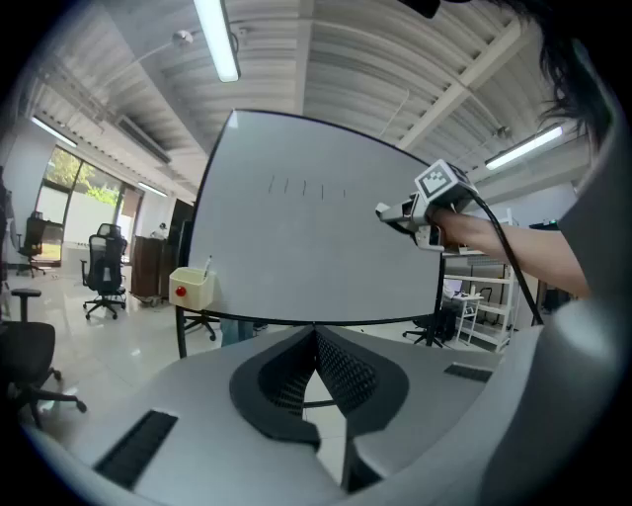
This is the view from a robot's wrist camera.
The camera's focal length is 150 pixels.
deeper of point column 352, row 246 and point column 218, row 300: point column 352, row 246
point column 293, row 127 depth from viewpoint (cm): 56
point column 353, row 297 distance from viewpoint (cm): 55
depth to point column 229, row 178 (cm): 49
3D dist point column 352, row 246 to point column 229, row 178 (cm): 54
